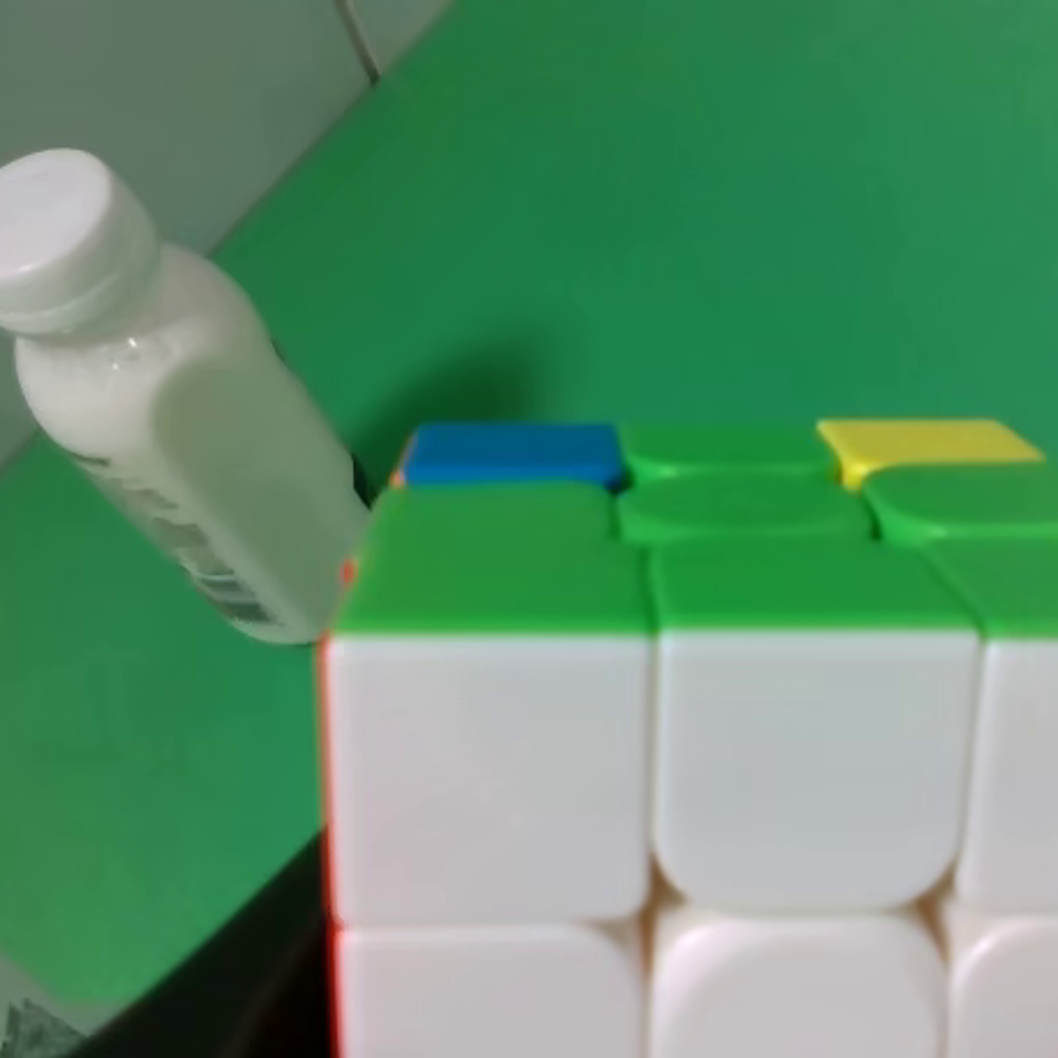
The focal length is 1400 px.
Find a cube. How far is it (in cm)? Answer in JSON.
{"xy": [818, 664], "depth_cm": 7.7}
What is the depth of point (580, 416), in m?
0.44
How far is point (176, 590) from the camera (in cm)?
44.3
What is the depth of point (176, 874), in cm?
39.0
